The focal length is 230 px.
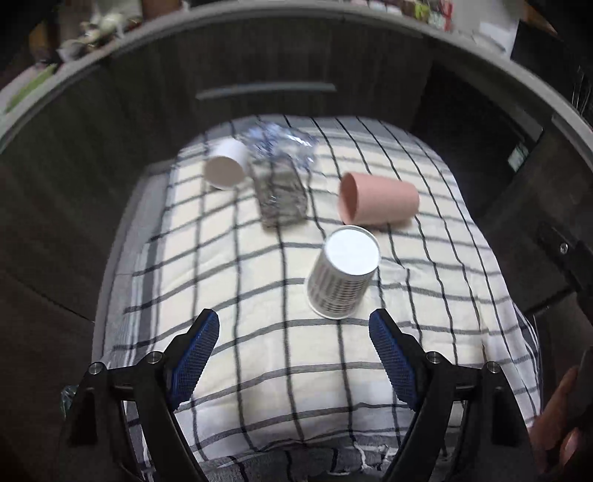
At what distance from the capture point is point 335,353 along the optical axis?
0.751 feet

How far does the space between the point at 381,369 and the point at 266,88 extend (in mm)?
984

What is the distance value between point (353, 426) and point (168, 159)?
128.2cm

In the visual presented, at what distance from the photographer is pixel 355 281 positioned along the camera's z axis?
0.186 meters

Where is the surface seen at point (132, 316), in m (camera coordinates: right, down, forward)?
(-0.211, 0.085, 0.236)

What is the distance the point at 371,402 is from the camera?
0.658ft

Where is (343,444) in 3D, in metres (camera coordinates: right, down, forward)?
(0.061, 0.239, 0.203)

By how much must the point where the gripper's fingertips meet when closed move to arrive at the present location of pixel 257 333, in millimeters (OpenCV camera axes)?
(-41, 55, 109)

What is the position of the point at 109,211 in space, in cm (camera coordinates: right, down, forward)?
(-77.3, -16.7, 71.1)

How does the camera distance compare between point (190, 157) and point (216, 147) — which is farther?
point (190, 157)

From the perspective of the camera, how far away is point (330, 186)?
0.354m

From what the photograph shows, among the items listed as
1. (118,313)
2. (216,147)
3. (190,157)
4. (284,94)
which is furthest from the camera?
(284,94)

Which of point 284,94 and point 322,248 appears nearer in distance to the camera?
point 322,248

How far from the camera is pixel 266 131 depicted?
329 millimetres

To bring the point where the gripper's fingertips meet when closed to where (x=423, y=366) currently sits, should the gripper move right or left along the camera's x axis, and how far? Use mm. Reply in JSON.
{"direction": "right", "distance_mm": 47}

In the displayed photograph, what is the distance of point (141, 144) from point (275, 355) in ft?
3.893

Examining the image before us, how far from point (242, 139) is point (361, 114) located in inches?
31.68

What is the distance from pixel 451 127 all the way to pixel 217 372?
999mm

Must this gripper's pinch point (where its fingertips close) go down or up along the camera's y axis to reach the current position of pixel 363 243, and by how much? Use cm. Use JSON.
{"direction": "up", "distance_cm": 4.2}

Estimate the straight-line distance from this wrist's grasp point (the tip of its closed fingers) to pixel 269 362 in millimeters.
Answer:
127

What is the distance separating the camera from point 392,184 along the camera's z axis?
10.95 inches

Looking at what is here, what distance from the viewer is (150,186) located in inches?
40.36

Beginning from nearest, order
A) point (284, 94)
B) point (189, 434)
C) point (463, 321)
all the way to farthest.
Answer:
point (189, 434) < point (463, 321) < point (284, 94)

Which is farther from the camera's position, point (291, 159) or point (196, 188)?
point (196, 188)

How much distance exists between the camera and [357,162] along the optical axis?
392 mm

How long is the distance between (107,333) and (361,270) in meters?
0.969

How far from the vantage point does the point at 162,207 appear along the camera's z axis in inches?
13.12
